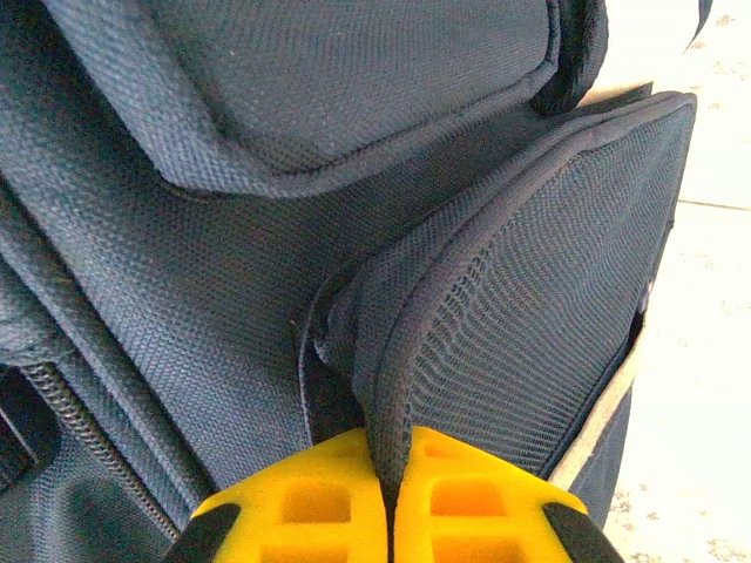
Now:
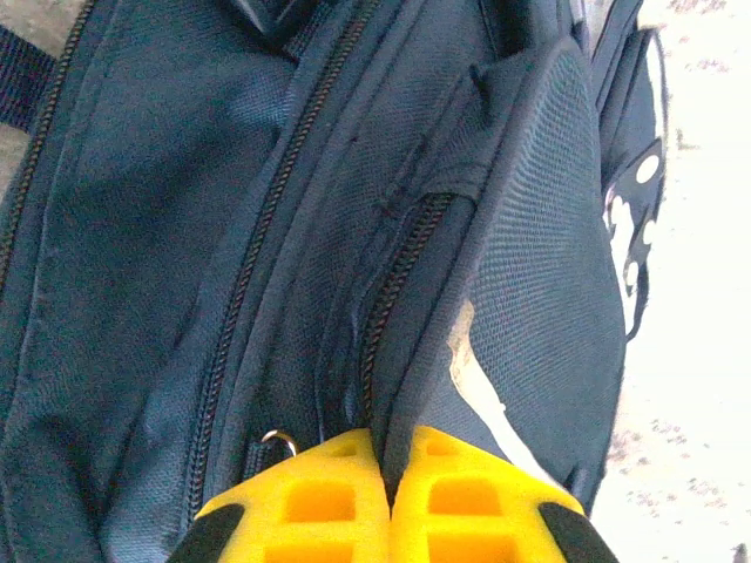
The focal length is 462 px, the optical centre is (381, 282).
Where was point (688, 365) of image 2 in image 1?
[635, 421]
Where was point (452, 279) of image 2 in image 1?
moved
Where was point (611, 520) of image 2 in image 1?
out of view
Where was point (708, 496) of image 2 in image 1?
out of view
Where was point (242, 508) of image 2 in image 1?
on the gripper
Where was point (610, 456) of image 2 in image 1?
hidden
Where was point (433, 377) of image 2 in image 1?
moved
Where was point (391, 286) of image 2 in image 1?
moved
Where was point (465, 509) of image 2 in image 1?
on the gripper
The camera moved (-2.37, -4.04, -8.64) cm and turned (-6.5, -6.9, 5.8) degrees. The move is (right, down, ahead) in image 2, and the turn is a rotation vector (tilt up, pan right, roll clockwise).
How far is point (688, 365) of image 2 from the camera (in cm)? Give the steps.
Match in image 1: (635, 421)
Lens distortion: small
Corrected for the turn = (635, 421) rotated by (6.5, 6.9, -5.8) degrees = (716, 344)
Disparity in x = 716 - 688 = 28 px
Pixels from centre = 716 - 381 = 335 px
Depth = (focal length * move right - pixels from centre * move ahead) / disparity = (462 * (-2.37) - 335 * (-8.64)) / 28 = (-1094.94 - (-2894.4)) / 28 = 1799.46 / 28 = 64.3 cm
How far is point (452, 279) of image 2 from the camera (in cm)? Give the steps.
Match in image 1: it moved, so can't triangulate
Depth by eye: about 8.0 cm
